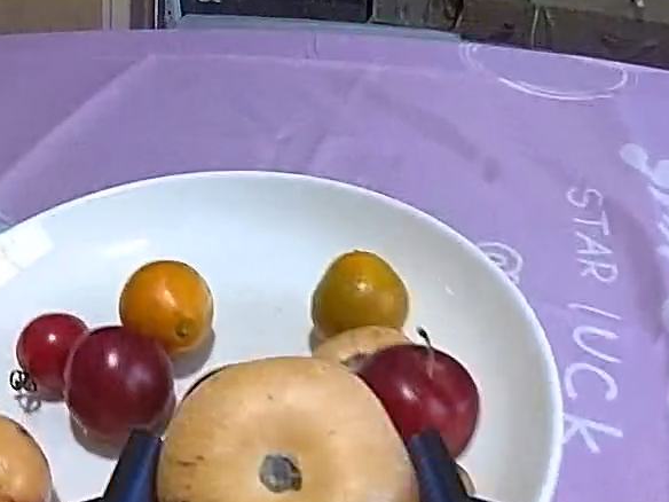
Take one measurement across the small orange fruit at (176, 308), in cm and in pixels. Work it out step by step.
Real size ≈ 3.7 cm
Endpoints: (129, 278), (210, 329)
Apparent size = √((210 − 129)² + (329 − 278)²) = 96 px
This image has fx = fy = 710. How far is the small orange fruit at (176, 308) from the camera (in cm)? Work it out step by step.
Distance = focal length × real size ÷ apparent size = 710 × 3.7 ÷ 96 = 27.4 cm
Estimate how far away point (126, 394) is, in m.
0.235
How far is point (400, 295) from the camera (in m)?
0.265
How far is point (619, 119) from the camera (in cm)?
45.8
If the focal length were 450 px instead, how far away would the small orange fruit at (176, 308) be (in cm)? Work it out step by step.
Distance = focal length × real size ÷ apparent size = 450 × 3.7 ÷ 96 = 17.3 cm
